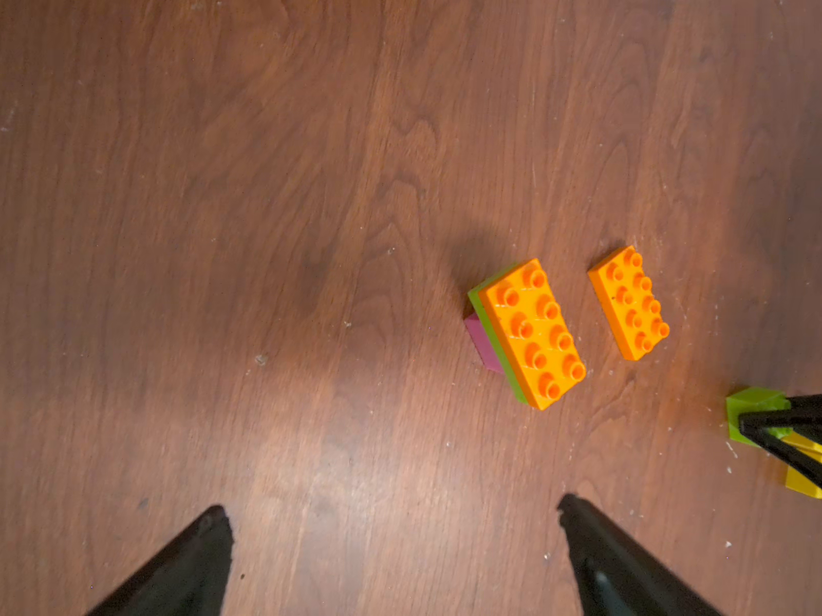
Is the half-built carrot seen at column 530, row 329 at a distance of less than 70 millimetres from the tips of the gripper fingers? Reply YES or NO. NO
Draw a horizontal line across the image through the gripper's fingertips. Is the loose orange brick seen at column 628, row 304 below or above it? above
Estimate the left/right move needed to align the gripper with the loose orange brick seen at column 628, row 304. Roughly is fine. 14 centimetres to the right
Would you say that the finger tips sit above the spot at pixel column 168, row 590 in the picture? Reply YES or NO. YES
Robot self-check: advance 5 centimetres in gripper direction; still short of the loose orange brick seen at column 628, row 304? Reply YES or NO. YES
